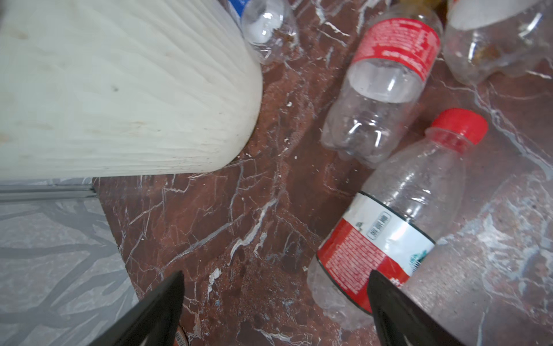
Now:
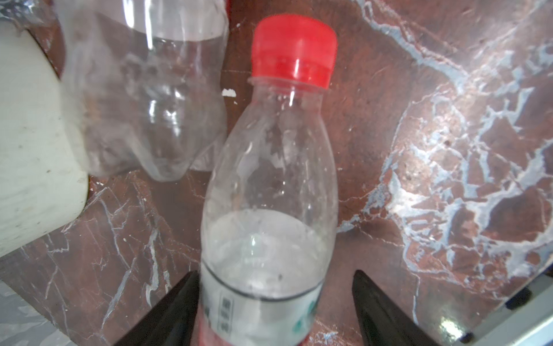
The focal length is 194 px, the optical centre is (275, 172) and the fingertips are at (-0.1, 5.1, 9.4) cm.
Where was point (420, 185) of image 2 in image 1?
[508, 228]
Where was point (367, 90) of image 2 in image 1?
[483, 159]
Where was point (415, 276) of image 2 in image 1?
[489, 295]
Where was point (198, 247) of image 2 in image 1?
[306, 222]
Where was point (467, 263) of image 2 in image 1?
[535, 296]
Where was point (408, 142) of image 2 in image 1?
[505, 197]
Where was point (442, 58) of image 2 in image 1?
[539, 158]
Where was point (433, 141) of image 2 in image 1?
[523, 202]
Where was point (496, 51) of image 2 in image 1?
out of view
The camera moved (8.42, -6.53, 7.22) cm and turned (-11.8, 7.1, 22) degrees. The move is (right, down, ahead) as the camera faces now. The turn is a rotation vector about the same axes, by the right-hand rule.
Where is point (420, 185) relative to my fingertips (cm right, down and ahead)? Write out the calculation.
Same point in image 1: (508, 228)
Lens distortion: small
Without the rotation = (508, 228) rotated by (11.8, -7.1, -22) degrees = (455, 108)
Disparity in y = 108 - 185 = -77 px
Pixels from centre = 108 - 172 = -64 px
Depth = (focal length × move down - pixels from centre × move ahead) / disparity = (194 × (-6.53) - (-64) × 7.22) / (-77) = (-1266.82 - (-462.08)) / (-77) = -804.74 / (-77) = 10.5 cm
Right of the camera = (x - centre x) × depth / focal length = (420 - 275) × 10.5 / 194 = 7.8 cm
Down from the camera = (y - centre y) × depth / focal length = (185 - 172) × 10.5 / 194 = 0.7 cm
From the fingertips = (right, down, depth) - fingertips = (7.8, 0.7, 10.5) - (-0.1, 5.1, 9.4) = (7.9, -4.4, 1.1) cm
Would closing now pinch that exact spot? no
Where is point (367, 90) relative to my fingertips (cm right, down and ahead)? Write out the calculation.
Same point in image 1: (483, 159)
Lens distortion: small
Without the rotation = (483, 159) rotated by (11.8, -7.1, -22) degrees = (424, 52)
Disparity in x = 424 - 367 = 57 px
Pixels from centre = 424 - 275 = 149 px
Depth = (focal length × move right - pixels from centre × move ahead) / disparity = (194 × 8.42 - 149 × 7.22) / 57 = (1633.48 - 1075.78) / 57 = 557.7 / 57 = 9.8 cm
Right of the camera ≈ 4.7 cm
Down from the camera ≈ -3.9 cm
From the fingertips = (right, down, depth) - fingertips = (4.7, -3.9, 9.8) - (-0.1, 5.1, 9.4) = (4.8, -9.0, 0.4) cm
Would closing now pinch that exact spot? no
